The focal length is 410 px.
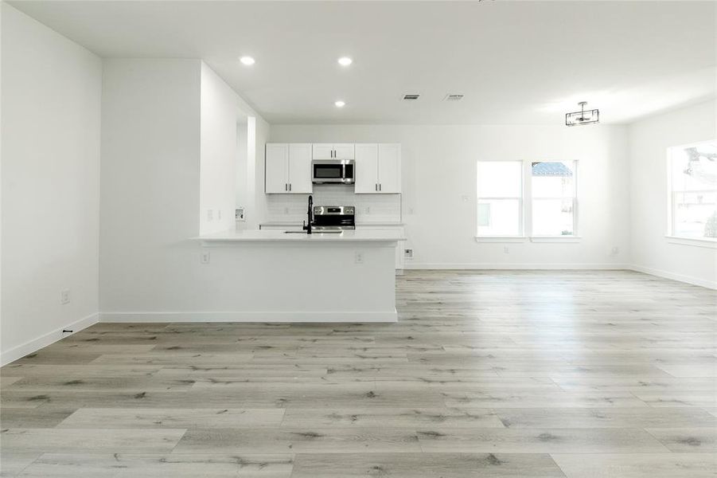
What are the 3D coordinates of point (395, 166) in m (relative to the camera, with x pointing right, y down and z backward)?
(0.62, -1.24, -7.04)

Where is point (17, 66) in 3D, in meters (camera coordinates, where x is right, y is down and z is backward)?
(-2.46, -1.24, -2.98)

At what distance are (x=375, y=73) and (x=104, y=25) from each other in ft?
8.30

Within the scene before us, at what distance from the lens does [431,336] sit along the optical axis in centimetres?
352

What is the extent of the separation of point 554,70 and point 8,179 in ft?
16.4

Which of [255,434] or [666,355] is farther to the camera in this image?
[666,355]

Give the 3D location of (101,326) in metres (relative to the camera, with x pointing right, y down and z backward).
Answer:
(-2.39, 0.81, -3.83)

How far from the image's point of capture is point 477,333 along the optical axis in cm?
361

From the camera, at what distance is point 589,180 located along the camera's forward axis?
7.48 meters

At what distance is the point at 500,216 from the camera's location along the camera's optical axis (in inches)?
300

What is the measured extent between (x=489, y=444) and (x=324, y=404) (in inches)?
34.1

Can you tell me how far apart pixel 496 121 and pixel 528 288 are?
9.86 ft

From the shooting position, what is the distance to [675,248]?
6.48 meters

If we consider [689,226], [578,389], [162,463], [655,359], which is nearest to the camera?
[162,463]

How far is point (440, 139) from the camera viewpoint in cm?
742

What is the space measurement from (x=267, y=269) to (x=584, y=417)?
112 inches

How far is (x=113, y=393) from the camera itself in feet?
7.77

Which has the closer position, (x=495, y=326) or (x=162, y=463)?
(x=162, y=463)

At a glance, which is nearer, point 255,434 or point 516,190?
point 255,434

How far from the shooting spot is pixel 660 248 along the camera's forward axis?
6785mm

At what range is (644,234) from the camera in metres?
7.17

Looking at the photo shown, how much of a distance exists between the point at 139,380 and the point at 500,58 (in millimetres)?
4119

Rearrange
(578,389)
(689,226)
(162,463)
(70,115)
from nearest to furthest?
1. (162,463)
2. (578,389)
3. (70,115)
4. (689,226)
